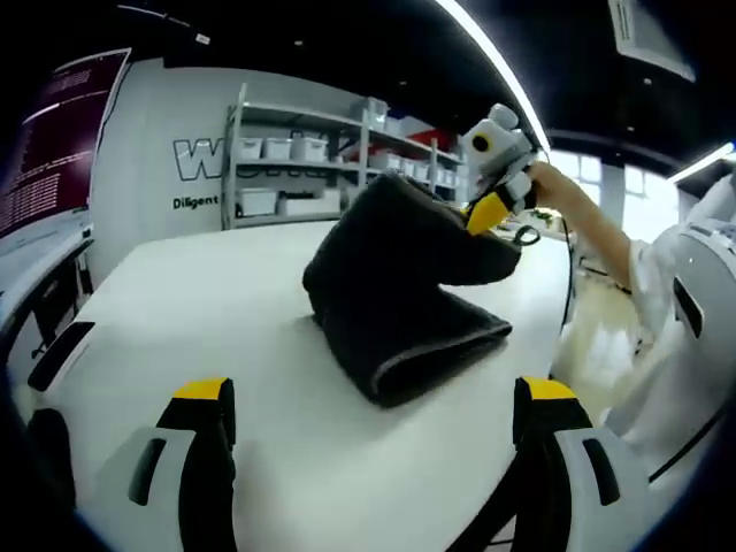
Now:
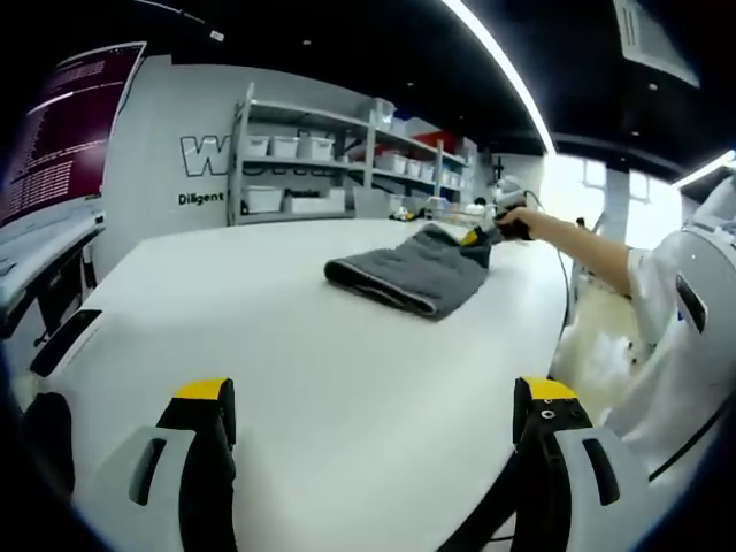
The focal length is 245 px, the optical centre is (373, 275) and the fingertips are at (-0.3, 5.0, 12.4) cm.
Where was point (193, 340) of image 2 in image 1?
[187, 352]
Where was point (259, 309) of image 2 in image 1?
[252, 318]
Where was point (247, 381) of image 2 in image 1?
[245, 389]
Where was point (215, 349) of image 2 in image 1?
[210, 359]
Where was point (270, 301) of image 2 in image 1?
[264, 310]
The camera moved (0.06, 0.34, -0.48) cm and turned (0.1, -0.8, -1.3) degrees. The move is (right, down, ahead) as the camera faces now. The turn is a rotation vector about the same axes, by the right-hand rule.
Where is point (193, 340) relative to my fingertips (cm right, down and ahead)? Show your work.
Match in image 1: (187, 352)
Lens distortion: too large to triangulate
Estimated depth ≈ 18.8 cm
Right of the camera ≈ -17.8 cm
Down from the camera ≈ 6.5 cm
From the fingertips = (right, down, depth) − fingertips = (-17.8, 6.5, 18.8) − (-0.3, 5.0, 12.4) = (-17.5, 1.5, 6.4) cm
Between the fingers? no
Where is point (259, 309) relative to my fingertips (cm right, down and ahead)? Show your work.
Match in image 1: (252, 318)
Lens distortion: small
Corrected for the turn = (252, 318) rotated by (-0.1, 0.8, 1.3) degrees = (255, 315)
Shift in y = 315 − 309 = 6 px, too small to triangulate
Estimated depth ≈ 26.9 cm
Right of the camera ≈ -13.7 cm
Down from the camera ≈ 4.1 cm
From the fingertips = (right, down, depth) − fingertips = (-13.7, 4.1, 26.9) − (-0.3, 5.0, 12.4) = (-13.4, -0.9, 14.5) cm
Between the fingers? no
